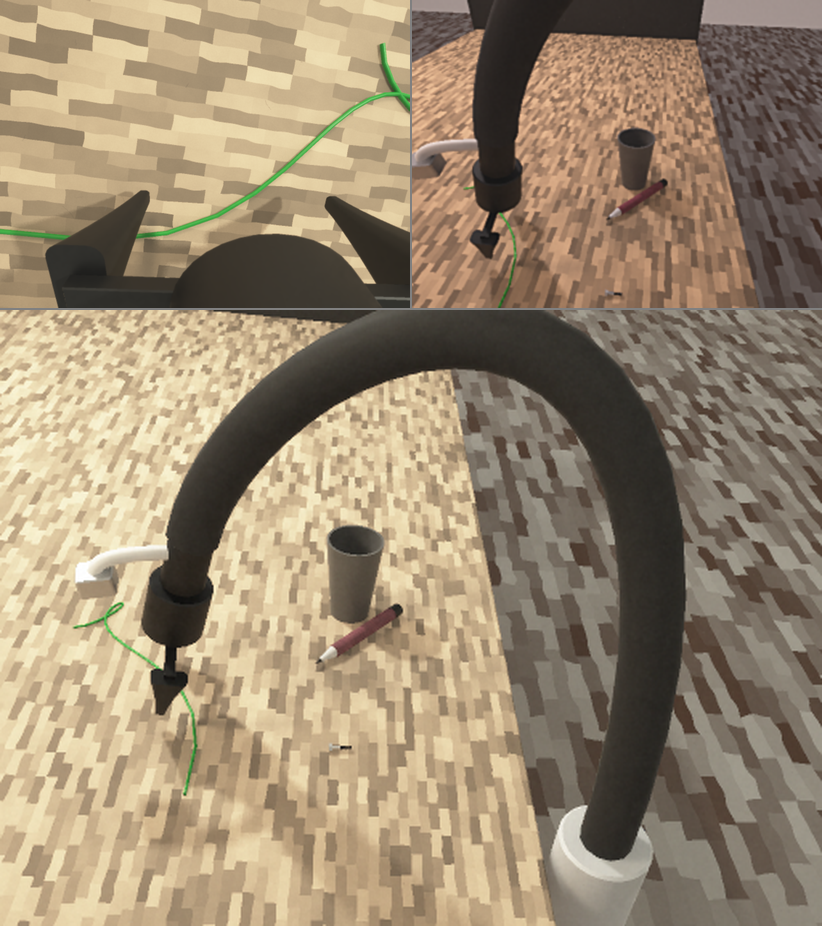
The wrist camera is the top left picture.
Q: camera to pixel column 38, row 117 distance pls
a) 9.9 centimetres
b) 14.4 centimetres
A: b
Q: Is pixel column 99, row 42 farther from the camera than pixel column 389, row 130, or is it the other way around?
a) pixel column 99, row 42
b) pixel column 389, row 130
A: b
Q: Estimate, in the real 3D scene, the distance from pixel column 335, row 13 to pixel column 299, row 44.
a) 12.3 centimetres
b) 3.3 centimetres
c) 6.3 centimetres
d) 1.7 centimetres
A: b
Q: How far from the camera would you say pixel column 104, row 94 is?
a) 14.7 centimetres
b) 25.4 centimetres
A: a
Q: Please report the distance between the lens and pixel column 335, row 13.
a) 26.5 centimetres
b) 15.7 centimetres
A: b
Q: Taking 40 centimetres as the threshold, is pixel column 96, row 219 beyond it from the camera?
a) No
b) Yes
A: a
Q: Let me know the depth of pixel column 299, row 44.
a) 15.7 centimetres
b) 137.2 centimetres
c) 66.6 centimetres
d) 32.3 centimetres
A: a
